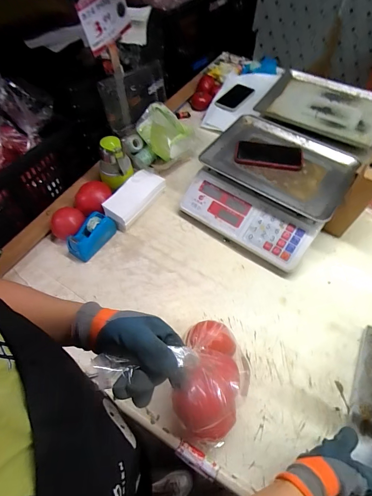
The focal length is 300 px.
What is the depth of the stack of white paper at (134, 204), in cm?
75.9
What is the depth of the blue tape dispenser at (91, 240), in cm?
69.4
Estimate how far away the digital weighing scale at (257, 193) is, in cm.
74.9
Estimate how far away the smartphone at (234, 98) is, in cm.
99.3
